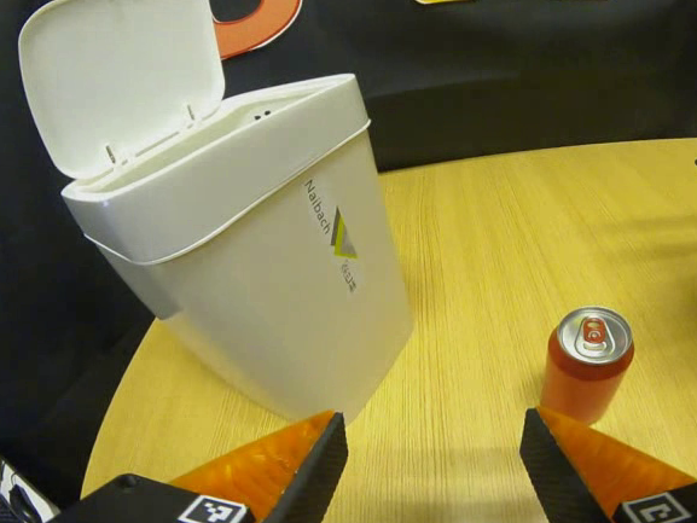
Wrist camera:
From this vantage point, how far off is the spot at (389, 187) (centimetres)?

around 67 cm

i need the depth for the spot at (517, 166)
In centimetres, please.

around 62 cm

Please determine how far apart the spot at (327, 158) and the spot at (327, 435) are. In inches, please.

around 7 in

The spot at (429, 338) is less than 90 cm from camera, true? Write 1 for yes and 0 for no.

1

